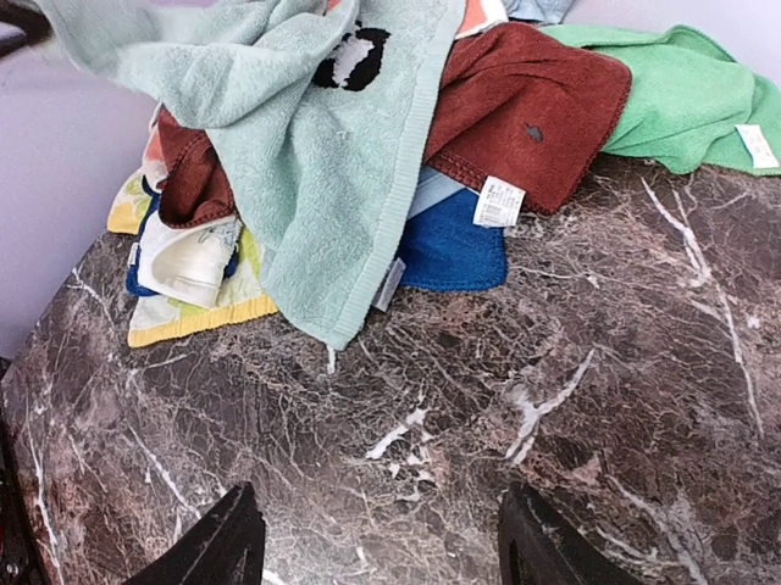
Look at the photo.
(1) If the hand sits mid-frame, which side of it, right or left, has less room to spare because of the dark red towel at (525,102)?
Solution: right
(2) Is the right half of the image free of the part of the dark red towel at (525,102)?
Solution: no
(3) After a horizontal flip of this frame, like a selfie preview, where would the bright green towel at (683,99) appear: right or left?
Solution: left
